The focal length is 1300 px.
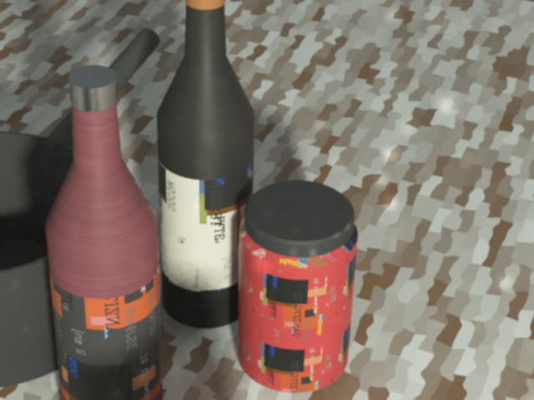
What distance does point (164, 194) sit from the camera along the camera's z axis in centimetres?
102.4

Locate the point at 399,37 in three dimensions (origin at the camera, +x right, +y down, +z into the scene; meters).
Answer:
(0.154, -0.190, 1.512)

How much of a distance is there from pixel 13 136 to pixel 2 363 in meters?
0.210

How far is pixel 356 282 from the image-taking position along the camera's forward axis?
3.732ft

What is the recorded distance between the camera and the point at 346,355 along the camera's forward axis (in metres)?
1.031

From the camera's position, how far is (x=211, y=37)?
95.1cm

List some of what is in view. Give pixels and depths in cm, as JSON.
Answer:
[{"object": "jar", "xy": [296, 285], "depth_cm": 95.1}]

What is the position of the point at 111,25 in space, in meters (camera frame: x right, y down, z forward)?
(-0.182, -0.205, 1.519)

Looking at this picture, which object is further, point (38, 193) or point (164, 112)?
point (38, 193)

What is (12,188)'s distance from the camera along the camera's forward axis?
44.87 inches

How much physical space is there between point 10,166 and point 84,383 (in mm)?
274

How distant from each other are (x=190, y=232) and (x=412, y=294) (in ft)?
0.718

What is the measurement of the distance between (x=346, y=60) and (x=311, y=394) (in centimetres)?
54.4

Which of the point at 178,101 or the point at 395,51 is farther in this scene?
the point at 395,51

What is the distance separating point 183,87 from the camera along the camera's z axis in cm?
97.2

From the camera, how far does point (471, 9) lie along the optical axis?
157.4 centimetres

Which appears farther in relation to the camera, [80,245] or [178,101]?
[178,101]

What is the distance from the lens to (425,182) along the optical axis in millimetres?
1268
